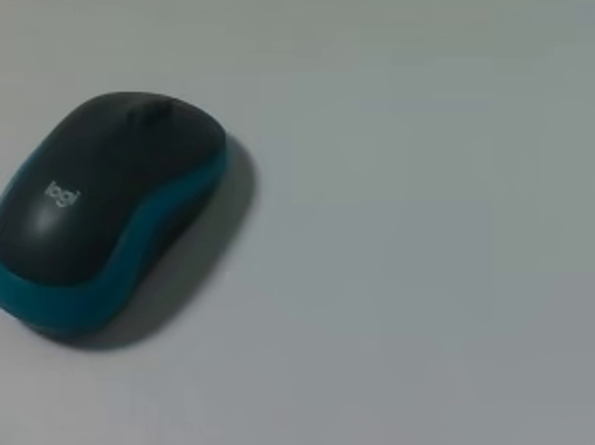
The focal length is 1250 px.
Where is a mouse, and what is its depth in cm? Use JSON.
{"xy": [103, 214], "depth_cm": 39.9}
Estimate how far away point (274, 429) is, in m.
0.392
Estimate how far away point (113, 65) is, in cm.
50.6
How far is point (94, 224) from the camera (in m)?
0.397
